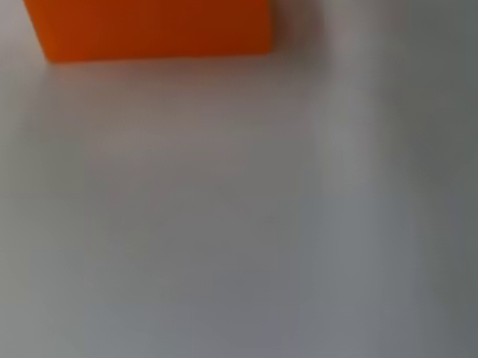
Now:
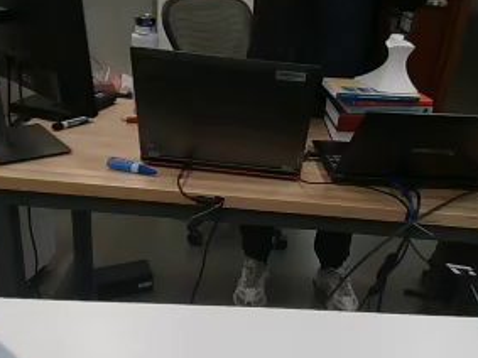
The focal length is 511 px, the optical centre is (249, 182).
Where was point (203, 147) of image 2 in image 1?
out of view
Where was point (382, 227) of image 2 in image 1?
out of view
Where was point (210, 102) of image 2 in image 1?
out of view
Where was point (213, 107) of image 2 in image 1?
out of view
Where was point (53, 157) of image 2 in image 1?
out of view
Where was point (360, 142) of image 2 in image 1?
out of view
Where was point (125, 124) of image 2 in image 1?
out of view
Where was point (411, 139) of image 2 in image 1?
out of view
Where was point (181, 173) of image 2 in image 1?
out of view
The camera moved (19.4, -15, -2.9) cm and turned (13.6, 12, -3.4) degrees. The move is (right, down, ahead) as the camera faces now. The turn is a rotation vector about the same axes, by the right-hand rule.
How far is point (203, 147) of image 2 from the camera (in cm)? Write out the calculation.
Match in image 1: out of view, so can't triangulate
Depth ≈ 111.3 cm
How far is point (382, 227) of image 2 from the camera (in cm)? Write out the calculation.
Match in image 1: out of view, so can't triangulate
Depth ≈ 109.9 cm
